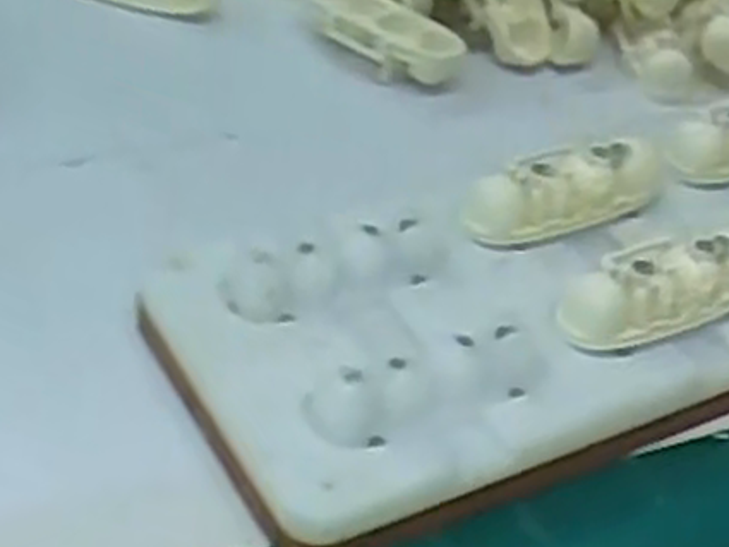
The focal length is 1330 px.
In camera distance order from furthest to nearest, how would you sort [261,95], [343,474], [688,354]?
[261,95], [688,354], [343,474]

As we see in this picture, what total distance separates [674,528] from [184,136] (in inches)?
7.85

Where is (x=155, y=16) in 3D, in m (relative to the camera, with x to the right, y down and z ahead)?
(-0.075, -0.092, 0.477)

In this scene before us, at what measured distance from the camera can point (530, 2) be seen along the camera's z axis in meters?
0.471

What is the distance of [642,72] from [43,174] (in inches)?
8.41

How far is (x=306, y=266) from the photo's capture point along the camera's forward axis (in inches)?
13.49

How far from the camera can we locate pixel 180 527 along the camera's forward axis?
1.008 feet

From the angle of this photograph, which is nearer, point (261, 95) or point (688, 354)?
point (688, 354)

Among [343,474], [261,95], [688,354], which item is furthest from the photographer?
[261,95]

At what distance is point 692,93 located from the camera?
47.5 cm

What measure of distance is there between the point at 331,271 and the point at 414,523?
7.3 cm

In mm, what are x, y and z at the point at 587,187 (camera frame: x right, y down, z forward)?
(63, -24, 376)

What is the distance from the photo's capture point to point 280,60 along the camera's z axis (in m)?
0.463

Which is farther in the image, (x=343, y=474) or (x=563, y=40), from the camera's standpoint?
(x=563, y=40)

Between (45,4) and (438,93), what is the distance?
0.146 metres

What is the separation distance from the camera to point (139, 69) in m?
0.454

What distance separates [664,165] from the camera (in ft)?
1.288

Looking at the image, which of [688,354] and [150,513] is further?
[688,354]

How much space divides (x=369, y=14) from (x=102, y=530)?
22.6 cm

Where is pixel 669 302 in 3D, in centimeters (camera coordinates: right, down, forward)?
(7.8, 0.8, 34.3)

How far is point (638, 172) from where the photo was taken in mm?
386

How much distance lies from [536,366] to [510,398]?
0.042 feet

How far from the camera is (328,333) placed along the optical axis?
0.336m
